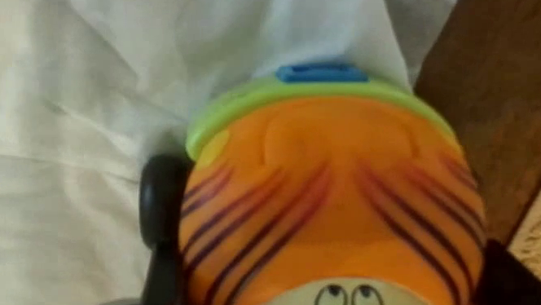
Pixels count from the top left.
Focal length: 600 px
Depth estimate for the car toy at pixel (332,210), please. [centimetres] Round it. about 13 centimetres
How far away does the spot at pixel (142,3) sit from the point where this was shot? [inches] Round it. about 6 inches
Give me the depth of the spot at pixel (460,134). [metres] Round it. about 0.18 metres
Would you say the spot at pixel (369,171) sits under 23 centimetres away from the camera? yes
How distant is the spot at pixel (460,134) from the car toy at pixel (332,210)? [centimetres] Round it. about 7 centimetres
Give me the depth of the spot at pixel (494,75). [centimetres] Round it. about 18 centimetres
